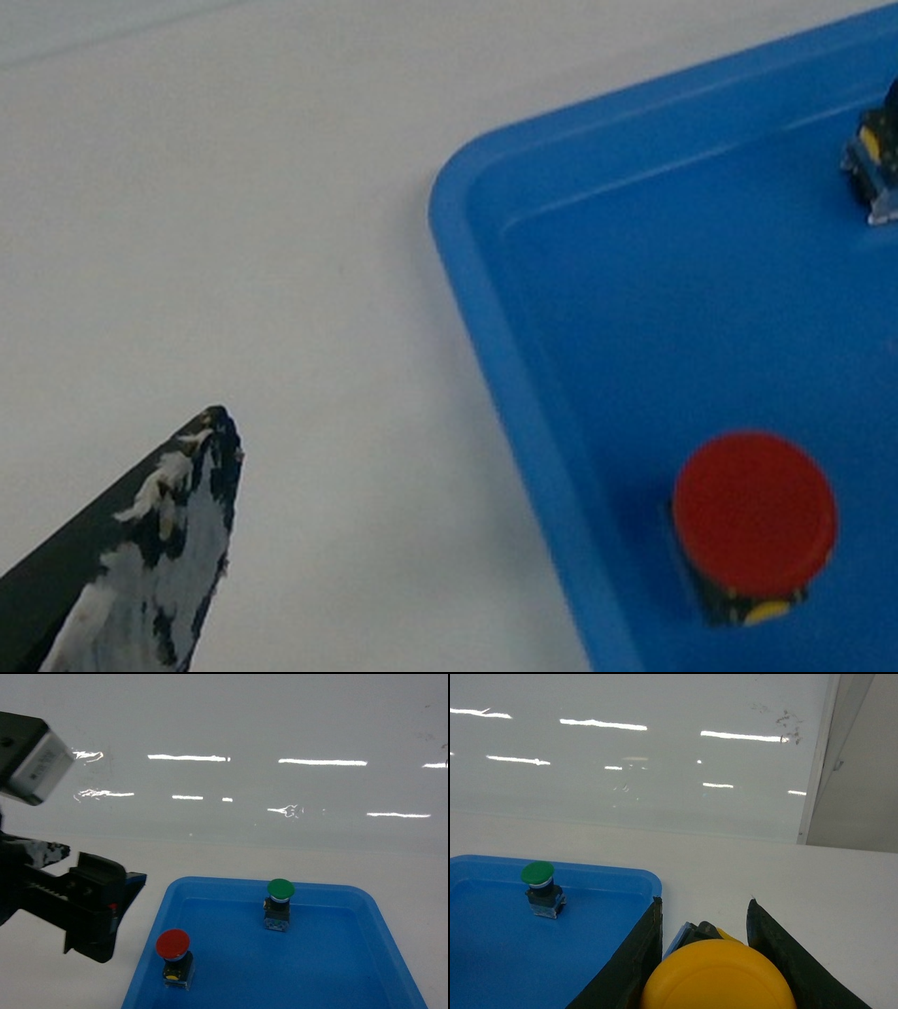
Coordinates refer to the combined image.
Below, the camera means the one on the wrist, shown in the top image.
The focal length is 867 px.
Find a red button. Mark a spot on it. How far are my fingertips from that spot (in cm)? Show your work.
Where the fingertips would meet: at (600, 442), depth ≈ 10.0 cm
Red button: at (756, 518), depth ≈ 20.5 cm
Ahead = object depth - fingertip depth = 20.5 - 10.0 = 10.5 cm
Right of the fingertips ≈ 4.6 cm
Down from the fingertips ≈ 4.2 cm
Distance = √(ahead² + right² + down²) = √(10.5² + 4.6² + 4.2²) = 12.2 cm
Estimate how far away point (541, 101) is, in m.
0.375
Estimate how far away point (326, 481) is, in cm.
29.1
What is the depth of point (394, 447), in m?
0.296
